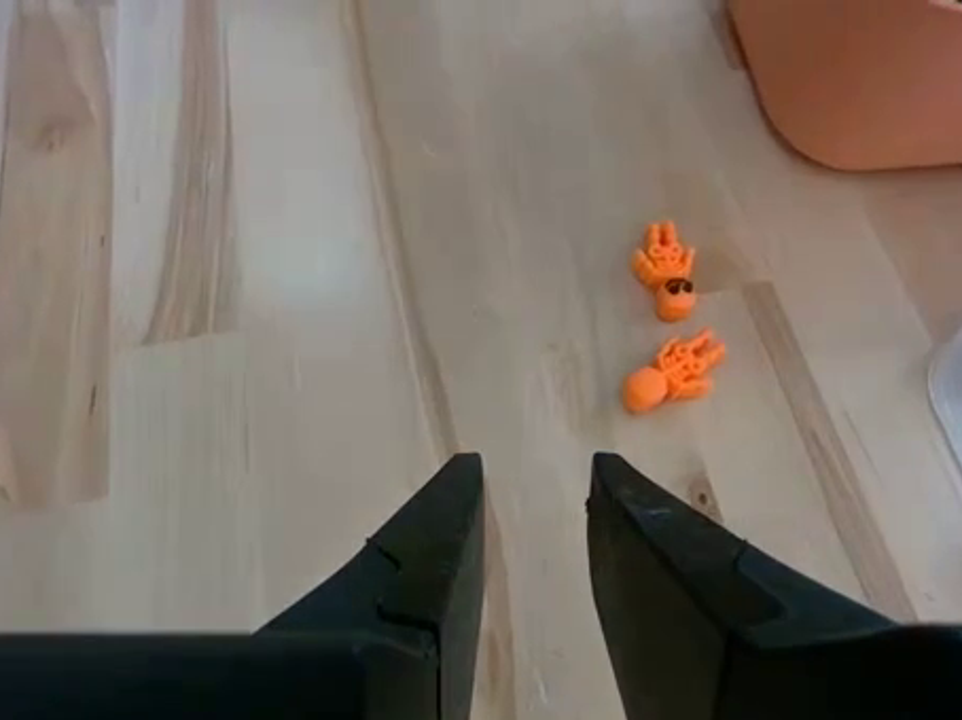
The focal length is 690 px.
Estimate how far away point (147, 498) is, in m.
0.202
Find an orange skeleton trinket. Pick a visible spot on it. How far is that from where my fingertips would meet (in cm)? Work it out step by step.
Where the fingertips would meet: pixel (550, 497), depth ≈ 10.9 cm
Orange skeleton trinket: pixel (672, 380), depth ≈ 20.8 cm
Forward = object depth − fingertip depth = 20.8 − 10.9 = 9.9 cm
Right of the fingertips ≈ 4.7 cm
Down from the fingertips ≈ -1.8 cm
Distance = √(forward² + right² + down²) = √(9.9² + 4.7² + (-1.8)²) = 11.1 cm
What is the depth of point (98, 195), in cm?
24.7
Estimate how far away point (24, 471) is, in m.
0.205
